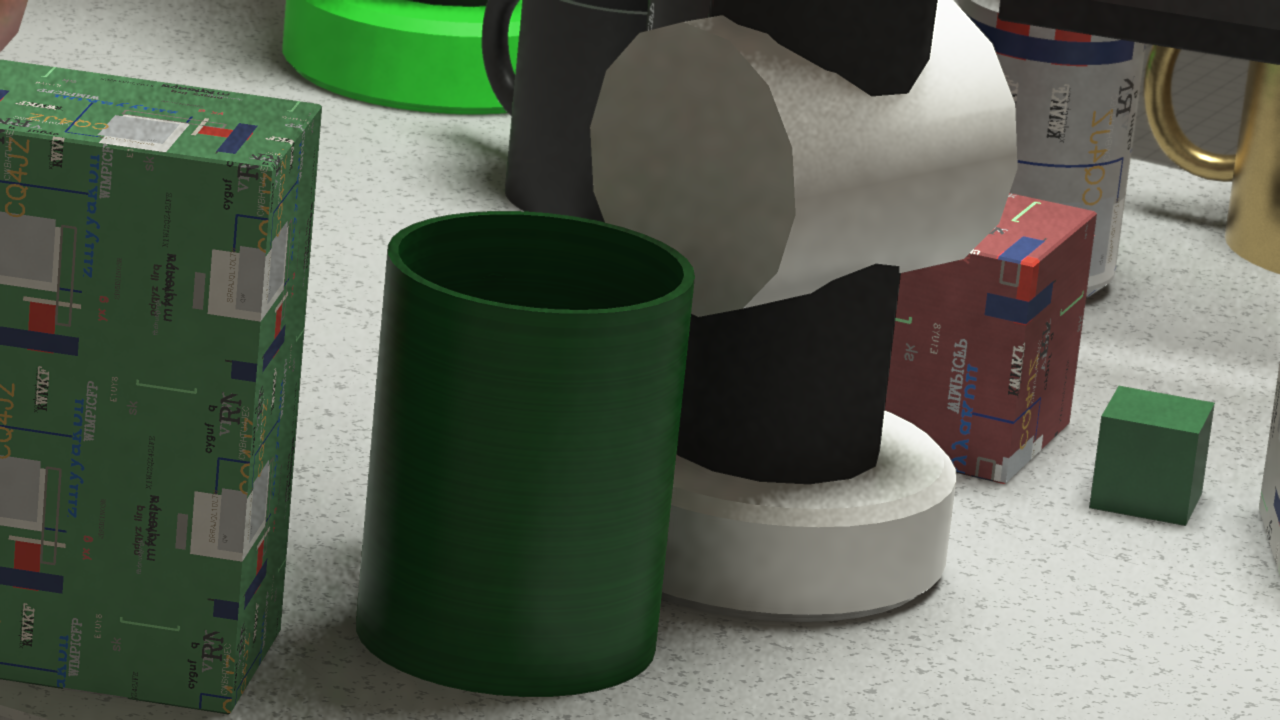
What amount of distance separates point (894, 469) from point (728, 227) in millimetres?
103

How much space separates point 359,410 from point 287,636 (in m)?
0.185

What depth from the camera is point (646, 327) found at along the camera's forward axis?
1.457 metres

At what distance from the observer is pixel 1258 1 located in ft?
5.713

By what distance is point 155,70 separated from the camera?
1994mm

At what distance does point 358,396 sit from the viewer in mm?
1691

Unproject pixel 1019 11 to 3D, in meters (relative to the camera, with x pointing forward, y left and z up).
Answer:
(1.762, -0.124, 0.114)

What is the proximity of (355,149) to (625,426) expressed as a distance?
48.3 cm

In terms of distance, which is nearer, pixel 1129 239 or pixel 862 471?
pixel 862 471

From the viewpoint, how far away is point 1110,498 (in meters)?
1.657

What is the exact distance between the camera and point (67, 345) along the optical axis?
1.423 m

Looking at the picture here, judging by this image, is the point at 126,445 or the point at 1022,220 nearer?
the point at 126,445

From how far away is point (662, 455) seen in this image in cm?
148.2

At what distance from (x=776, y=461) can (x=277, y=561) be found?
15.7 centimetres

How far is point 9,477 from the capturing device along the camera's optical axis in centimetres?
143.8

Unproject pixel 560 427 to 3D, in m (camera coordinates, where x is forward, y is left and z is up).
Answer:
(1.455, 0.021, -0.018)

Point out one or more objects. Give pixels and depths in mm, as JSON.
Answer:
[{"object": "block", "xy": [1151, 455], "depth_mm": 1649}]
